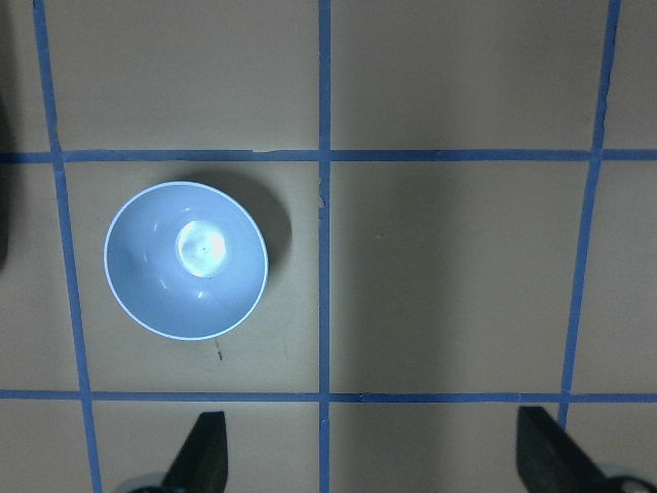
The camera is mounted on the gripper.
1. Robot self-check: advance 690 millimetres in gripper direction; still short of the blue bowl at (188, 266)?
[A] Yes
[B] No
[B]
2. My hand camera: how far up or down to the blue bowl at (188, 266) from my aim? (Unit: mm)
Up: 8 millimetres.
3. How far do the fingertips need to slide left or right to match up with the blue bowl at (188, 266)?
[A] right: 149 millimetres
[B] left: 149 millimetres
[B]
